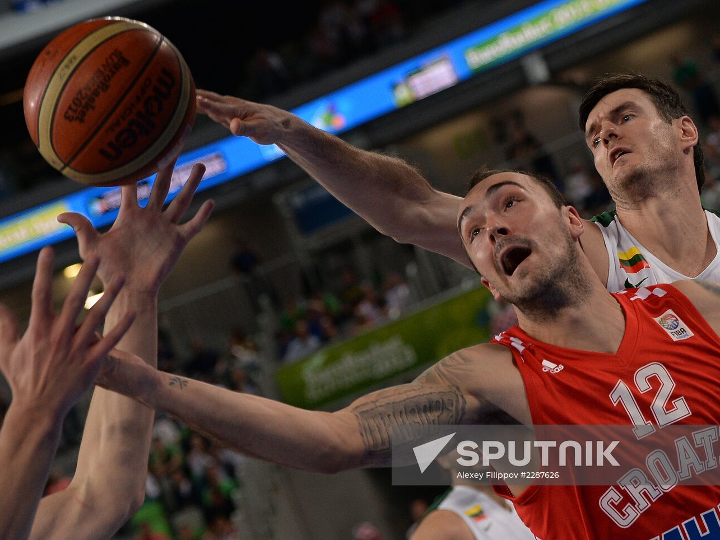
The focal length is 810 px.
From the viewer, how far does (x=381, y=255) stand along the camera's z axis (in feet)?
52.3

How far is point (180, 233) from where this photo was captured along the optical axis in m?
2.67

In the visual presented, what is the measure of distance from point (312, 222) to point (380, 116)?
4.68 m

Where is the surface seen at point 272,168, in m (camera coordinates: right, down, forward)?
(-2.04, -2.36, 18.82)

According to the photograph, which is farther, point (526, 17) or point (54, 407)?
point (526, 17)

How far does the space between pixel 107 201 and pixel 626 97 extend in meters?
16.0

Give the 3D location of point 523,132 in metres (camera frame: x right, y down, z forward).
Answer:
(3.21, -2.71, 15.96)

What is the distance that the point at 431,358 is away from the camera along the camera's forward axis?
1054 cm

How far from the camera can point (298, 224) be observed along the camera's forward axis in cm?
1495

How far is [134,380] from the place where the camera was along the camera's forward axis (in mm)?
2057

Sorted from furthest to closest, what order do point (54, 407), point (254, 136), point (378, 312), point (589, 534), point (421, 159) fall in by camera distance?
point (421, 159)
point (378, 312)
point (254, 136)
point (589, 534)
point (54, 407)

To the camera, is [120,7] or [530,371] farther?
[120,7]

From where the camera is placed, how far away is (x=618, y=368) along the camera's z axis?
260 cm

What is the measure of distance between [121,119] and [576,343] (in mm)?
1876

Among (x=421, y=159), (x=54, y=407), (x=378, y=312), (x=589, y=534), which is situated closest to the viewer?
(x=54, y=407)

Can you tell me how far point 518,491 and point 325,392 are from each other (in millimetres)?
8132

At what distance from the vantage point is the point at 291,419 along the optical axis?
2.26 metres

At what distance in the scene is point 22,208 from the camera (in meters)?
18.1

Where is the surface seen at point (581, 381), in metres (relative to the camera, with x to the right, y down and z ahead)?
(0.70, 0.35, 2.57)

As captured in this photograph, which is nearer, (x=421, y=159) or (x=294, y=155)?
(x=294, y=155)

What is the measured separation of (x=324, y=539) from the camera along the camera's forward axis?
10909 millimetres

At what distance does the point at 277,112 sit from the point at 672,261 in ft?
5.66

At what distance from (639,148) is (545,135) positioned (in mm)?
17251
